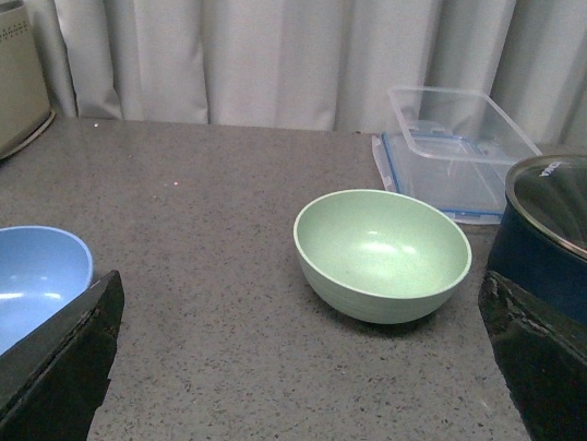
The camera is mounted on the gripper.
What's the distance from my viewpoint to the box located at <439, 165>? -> 43.8 cm, roughly.
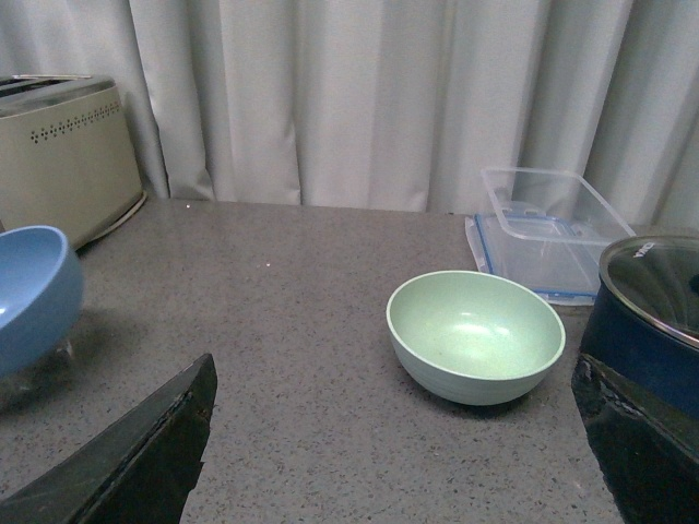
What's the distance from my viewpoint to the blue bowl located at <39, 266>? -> 38.9 cm, roughly.
